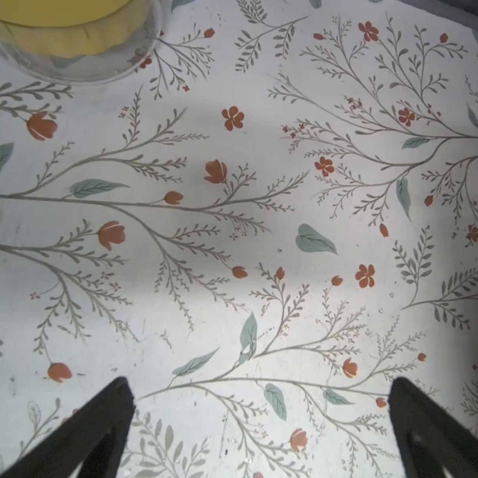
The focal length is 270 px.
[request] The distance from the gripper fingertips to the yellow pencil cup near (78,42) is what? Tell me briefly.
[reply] Approximately 17.5 cm.
